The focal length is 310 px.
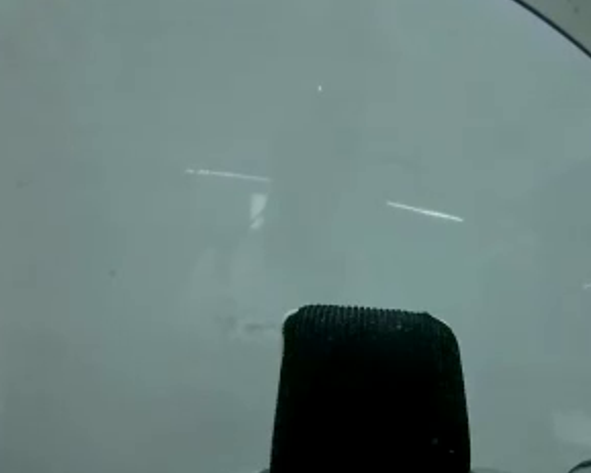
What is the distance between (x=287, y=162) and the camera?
0.660ft

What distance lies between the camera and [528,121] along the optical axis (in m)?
0.272

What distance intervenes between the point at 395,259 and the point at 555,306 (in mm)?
161

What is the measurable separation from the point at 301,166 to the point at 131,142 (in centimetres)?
10.5

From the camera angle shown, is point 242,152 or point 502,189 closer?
point 242,152

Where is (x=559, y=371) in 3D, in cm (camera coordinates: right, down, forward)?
(22.0, 10.3, 18.1)

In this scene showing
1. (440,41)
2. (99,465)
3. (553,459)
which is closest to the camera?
(99,465)

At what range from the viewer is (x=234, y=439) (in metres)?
0.141

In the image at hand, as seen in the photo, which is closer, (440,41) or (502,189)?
(502,189)

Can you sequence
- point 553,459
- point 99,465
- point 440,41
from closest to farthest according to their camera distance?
1. point 99,465
2. point 553,459
3. point 440,41

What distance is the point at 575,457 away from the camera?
15.5 cm

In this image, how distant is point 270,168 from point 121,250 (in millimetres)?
97

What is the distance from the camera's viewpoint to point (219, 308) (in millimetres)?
165

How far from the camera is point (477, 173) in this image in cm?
22.9

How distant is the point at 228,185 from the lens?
0.624ft

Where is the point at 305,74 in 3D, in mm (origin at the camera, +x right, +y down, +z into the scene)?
(4, -120, 230)

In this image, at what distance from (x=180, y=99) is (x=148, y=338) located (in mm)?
150

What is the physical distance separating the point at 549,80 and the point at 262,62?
36.0 cm

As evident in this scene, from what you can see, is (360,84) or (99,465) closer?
(99,465)

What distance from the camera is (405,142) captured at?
22.4 cm

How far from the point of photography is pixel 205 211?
7.19 inches

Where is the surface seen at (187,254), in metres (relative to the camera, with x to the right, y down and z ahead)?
(-0.060, 0.009, 0.173)

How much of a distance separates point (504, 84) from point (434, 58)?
89mm
